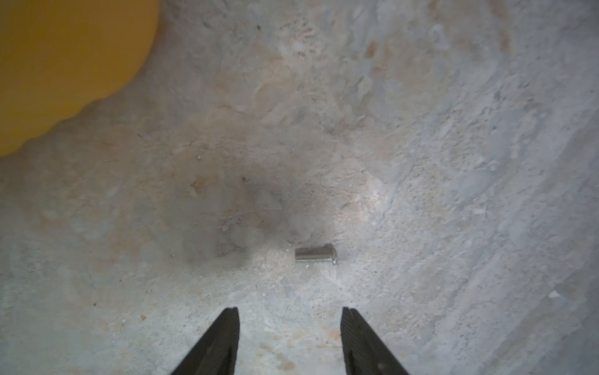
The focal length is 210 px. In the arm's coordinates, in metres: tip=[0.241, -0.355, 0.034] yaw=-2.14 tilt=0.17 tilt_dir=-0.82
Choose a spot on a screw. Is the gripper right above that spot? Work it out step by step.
Screw: pixel (321, 253)
Going straight down, the gripper lands at: (291, 282)
Gap right in the picture ~ 0.016 m
Gap up in the picture ~ 0.017 m
Picture right, in the arm's axes = (cos(yaw), sin(yaw)) = (cos(-2.14), sin(-2.14)) = (-0.539, -0.842)
Picture up, in the arm's axes = (-sin(yaw), cos(yaw)) = (0.842, -0.539)
Move = gap right * picture right + gap up * picture up = 0.016 * (-0.539, -0.842) + 0.017 * (0.842, -0.539) = (0.006, -0.023) m
Goal = tip + move = (0.241, -0.355) + (0.006, -0.023) = (0.247, -0.378) m
Length of the move = sqrt(0.006**2 + (-0.023)**2) = 0.024 m
Lined up (within 0.02 m)? 0.024 >= 0.02, so no
